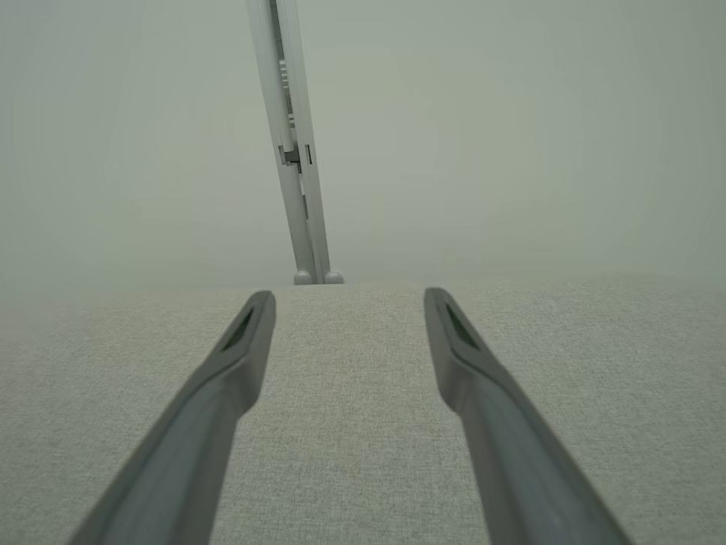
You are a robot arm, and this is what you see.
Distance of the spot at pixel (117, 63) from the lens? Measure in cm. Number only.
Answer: 64.3
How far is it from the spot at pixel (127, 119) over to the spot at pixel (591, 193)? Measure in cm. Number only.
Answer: 86.7
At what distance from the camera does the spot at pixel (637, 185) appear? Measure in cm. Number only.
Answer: 66.4
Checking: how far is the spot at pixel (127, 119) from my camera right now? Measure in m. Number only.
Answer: 0.686
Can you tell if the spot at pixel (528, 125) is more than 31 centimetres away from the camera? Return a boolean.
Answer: True
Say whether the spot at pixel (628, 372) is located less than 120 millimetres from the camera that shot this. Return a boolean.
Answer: False
